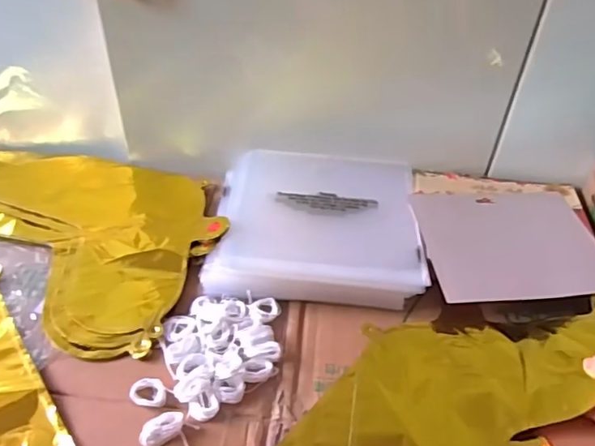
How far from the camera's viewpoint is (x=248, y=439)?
46.0 cm

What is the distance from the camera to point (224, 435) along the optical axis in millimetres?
460

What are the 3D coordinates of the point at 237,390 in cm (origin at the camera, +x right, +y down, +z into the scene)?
(-5.2, 14.7, 48.6)

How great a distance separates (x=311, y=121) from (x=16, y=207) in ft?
1.230

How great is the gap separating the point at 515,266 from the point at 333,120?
299 millimetres

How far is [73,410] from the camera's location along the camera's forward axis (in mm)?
473

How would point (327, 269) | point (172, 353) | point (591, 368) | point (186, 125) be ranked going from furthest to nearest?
point (186, 125), point (327, 269), point (172, 353), point (591, 368)

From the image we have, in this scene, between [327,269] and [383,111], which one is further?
[383,111]

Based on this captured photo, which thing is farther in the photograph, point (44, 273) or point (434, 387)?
point (44, 273)

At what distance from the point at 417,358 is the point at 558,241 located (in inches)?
9.17

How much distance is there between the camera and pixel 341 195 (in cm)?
66.6

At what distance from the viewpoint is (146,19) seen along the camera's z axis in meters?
0.625

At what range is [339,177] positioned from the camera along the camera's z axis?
69.0 centimetres

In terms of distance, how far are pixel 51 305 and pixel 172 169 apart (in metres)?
0.254

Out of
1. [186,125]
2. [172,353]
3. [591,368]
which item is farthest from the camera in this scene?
[186,125]

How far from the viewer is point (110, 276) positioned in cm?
57.5

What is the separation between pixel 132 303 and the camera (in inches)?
21.59

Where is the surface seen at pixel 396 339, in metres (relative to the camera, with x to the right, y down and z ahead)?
(0.096, 0.113, 0.537)

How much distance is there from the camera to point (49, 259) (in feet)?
1.983

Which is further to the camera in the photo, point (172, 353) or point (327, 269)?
point (327, 269)

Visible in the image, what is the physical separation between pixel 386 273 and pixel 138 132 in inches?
14.22

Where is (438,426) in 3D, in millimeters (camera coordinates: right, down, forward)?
(119, 172, 468)

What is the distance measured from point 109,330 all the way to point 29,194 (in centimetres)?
25.0
